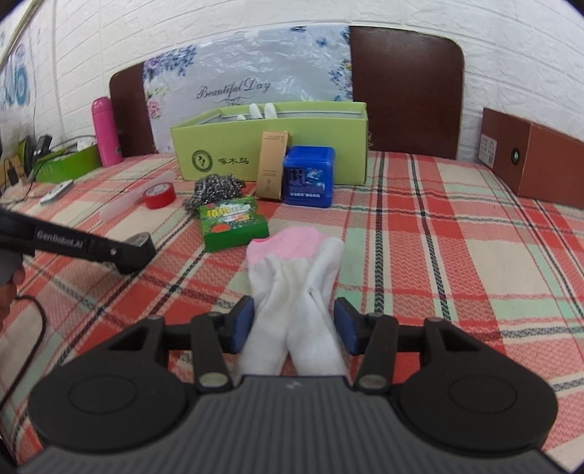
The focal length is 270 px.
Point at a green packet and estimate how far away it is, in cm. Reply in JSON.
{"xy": [232, 222], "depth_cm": 24.5}
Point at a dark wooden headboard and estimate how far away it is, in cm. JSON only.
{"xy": [408, 76], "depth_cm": 39.1}
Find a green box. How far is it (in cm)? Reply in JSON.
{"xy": [219, 143], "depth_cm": 35.0}
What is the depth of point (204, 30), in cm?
44.3
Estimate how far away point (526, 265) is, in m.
0.191
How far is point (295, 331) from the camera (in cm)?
12.2
